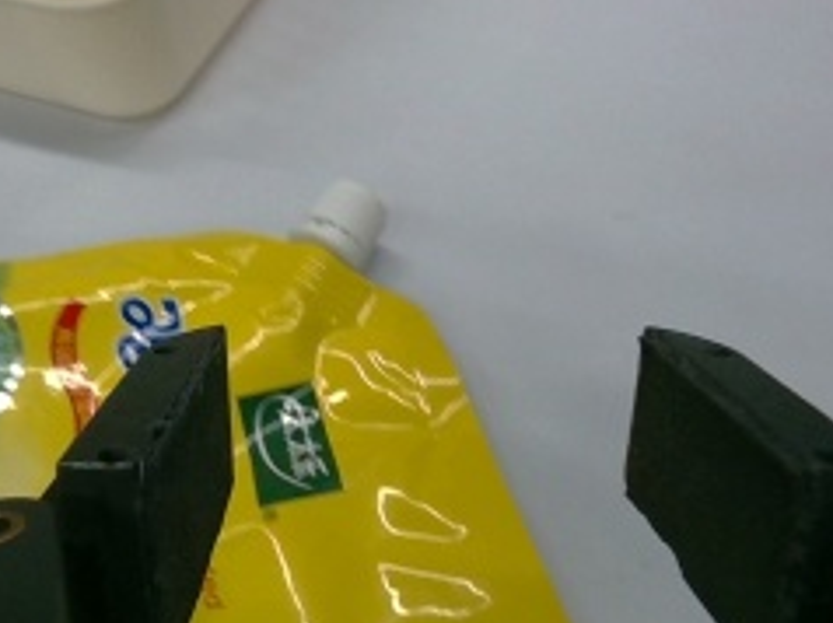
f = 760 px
Query: Tell me how wide the white cap is. Answer in cm. Return JSON.
Result: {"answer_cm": 1.8}
Query: What distance separates the white cap from the camera, in cm? Return JSON.
Result: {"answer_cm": 20.0}
